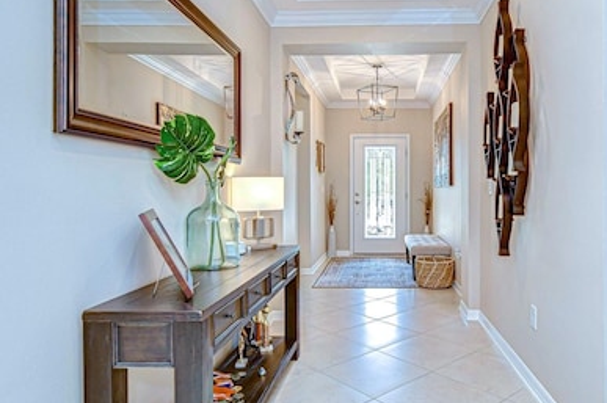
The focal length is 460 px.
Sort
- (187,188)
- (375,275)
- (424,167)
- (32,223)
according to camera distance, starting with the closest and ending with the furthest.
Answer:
(32,223), (187,188), (375,275), (424,167)

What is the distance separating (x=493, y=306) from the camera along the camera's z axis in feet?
10.7

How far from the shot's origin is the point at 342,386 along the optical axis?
2.66 meters

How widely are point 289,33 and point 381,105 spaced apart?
224 centimetres

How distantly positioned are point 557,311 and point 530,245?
45 centimetres

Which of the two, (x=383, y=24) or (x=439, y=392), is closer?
(x=439, y=392)

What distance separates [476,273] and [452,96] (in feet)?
7.65

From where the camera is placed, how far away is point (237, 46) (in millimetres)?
2925

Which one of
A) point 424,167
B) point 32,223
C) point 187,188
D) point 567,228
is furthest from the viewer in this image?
point 424,167

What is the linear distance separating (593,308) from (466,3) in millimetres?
2609

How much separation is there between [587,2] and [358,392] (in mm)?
2210

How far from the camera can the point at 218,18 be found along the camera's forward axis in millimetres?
2611

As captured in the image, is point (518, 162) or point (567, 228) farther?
point (518, 162)

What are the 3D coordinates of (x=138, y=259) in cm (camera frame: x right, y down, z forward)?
(-60, 21, 186)

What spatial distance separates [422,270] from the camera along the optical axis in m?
5.05

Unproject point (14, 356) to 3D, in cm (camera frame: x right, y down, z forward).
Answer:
(-69, 38, 129)

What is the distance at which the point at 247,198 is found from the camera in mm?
2862

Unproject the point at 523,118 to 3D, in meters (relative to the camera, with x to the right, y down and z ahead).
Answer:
(1.16, -0.44, 2.25)

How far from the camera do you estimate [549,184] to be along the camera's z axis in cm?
206

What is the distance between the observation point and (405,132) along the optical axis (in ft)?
24.6

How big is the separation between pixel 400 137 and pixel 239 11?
196 inches

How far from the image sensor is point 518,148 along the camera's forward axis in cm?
228

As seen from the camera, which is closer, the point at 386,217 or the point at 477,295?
the point at 477,295
